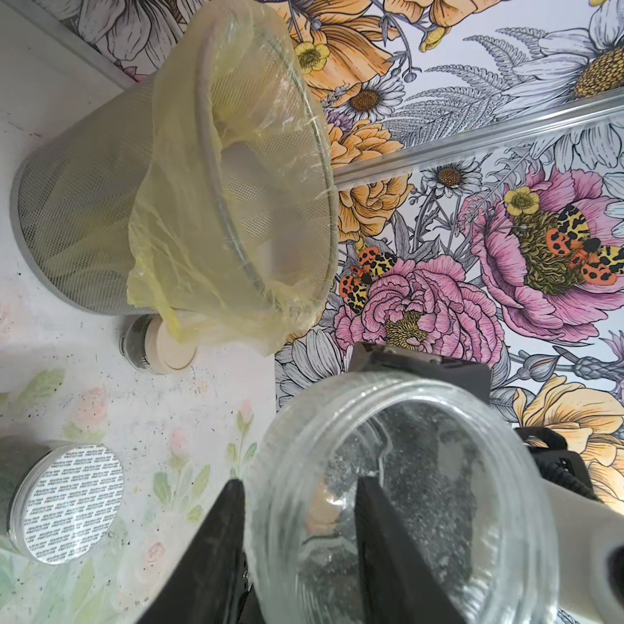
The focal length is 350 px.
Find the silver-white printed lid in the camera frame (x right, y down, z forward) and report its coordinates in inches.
(-7.4, 5.8, 10.9)
